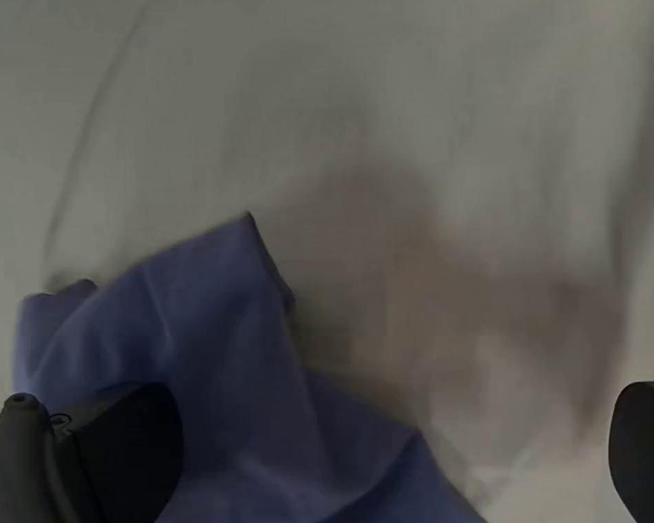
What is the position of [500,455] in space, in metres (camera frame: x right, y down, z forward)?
(0.042, 0.052, 0.088)

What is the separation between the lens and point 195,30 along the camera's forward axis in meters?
0.142

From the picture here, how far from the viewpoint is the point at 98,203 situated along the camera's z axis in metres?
0.136

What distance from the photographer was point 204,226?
0.120 m

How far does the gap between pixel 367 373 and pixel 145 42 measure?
164mm

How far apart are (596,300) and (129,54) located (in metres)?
0.204

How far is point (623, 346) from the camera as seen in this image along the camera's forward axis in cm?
8.3

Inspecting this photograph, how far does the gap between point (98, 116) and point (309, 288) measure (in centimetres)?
12.3

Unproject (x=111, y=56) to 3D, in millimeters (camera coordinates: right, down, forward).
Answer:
(-108, -92, 155)

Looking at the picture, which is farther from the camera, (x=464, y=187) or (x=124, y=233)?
(x=124, y=233)

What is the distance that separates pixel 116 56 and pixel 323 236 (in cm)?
14.0

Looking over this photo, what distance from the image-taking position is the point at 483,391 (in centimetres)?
9.2

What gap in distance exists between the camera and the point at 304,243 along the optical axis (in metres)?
0.111

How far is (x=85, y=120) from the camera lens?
14.9 cm

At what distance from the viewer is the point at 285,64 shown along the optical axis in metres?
0.125

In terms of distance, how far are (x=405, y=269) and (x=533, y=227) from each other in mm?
37

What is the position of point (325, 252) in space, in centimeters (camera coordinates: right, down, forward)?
(0.0, -0.3, 10.9)

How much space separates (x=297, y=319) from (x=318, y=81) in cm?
7.6

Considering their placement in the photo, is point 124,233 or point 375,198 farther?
point 124,233

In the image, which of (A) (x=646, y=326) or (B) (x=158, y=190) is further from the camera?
(B) (x=158, y=190)

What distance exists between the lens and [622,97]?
0.092m
